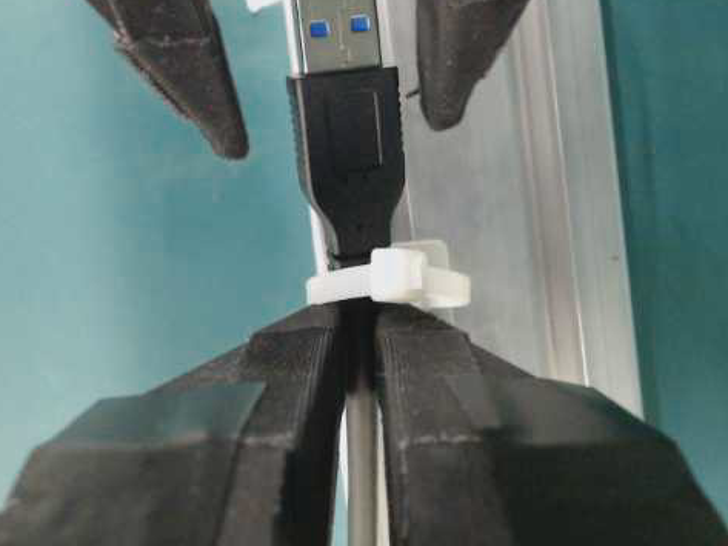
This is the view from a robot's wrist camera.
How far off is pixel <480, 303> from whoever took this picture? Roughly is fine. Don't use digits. nineteen centimetres
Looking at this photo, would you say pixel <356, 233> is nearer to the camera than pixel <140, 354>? yes
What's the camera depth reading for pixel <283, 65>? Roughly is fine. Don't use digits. twenty-two centimetres
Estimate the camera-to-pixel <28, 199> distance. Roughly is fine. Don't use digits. twenty-two centimetres
